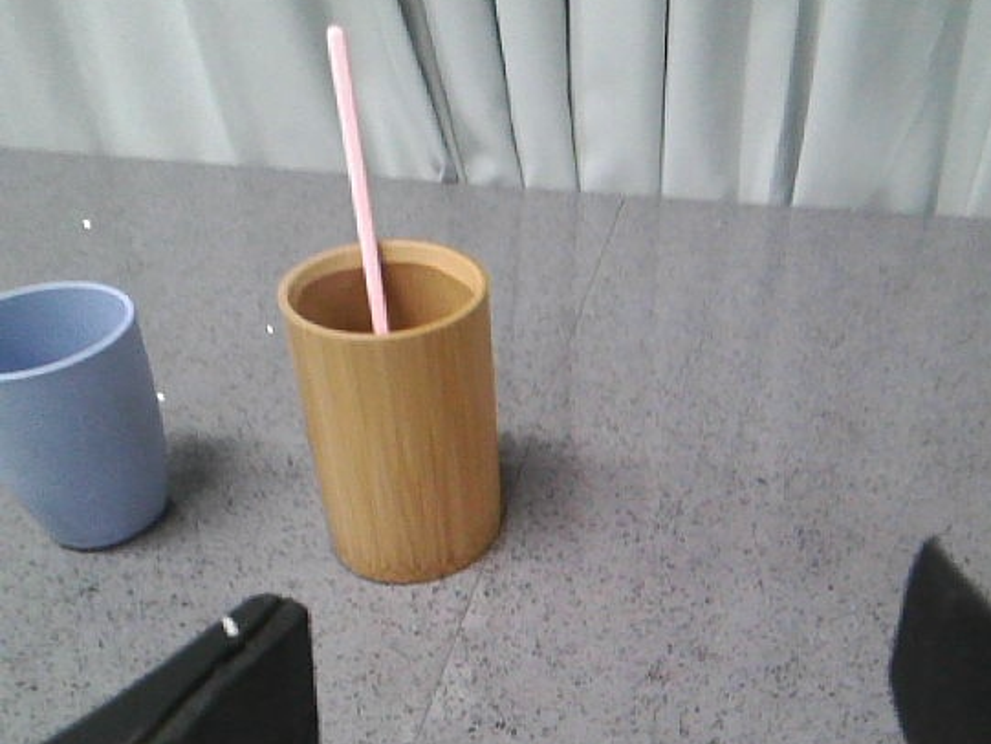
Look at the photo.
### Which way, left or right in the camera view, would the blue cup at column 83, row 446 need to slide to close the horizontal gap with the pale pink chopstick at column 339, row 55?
right

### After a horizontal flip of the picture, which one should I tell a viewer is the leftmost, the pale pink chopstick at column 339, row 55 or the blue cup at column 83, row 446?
the pale pink chopstick

